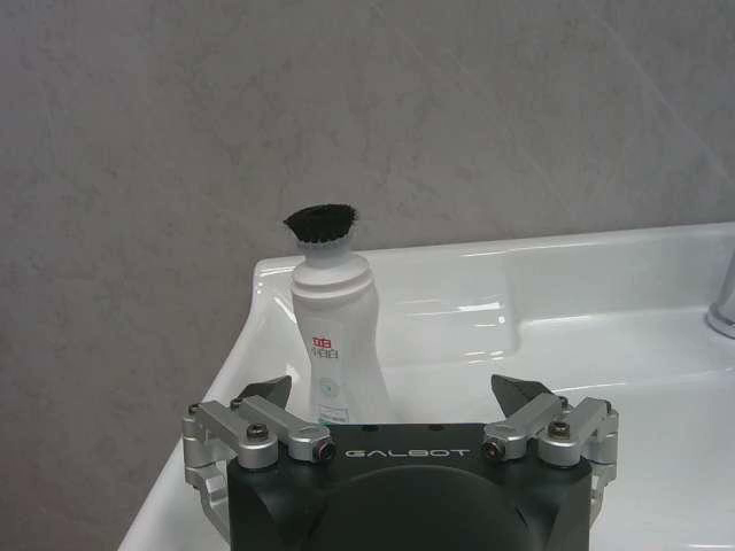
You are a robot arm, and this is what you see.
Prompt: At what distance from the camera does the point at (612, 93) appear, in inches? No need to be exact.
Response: ~14 inches

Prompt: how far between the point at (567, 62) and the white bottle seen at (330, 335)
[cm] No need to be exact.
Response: ~29 centimetres

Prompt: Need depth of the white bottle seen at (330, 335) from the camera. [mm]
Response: ~212 millimetres

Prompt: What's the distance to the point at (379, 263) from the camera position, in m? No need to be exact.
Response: ~0.39 metres

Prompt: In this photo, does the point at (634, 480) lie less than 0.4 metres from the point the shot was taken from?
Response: Yes

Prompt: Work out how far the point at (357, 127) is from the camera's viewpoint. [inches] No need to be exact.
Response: ~14 inches

